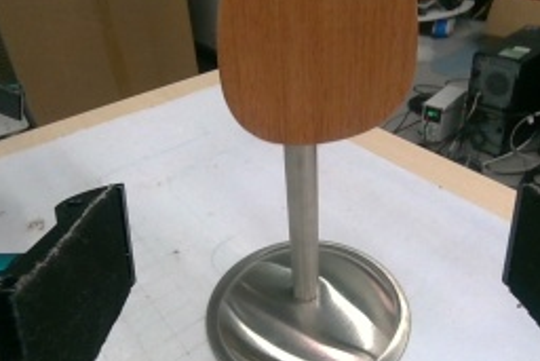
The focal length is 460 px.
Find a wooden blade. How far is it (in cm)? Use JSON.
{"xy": [317, 26], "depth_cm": 18.9}
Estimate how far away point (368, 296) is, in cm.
33.7
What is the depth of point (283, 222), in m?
0.427
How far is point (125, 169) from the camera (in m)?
0.529
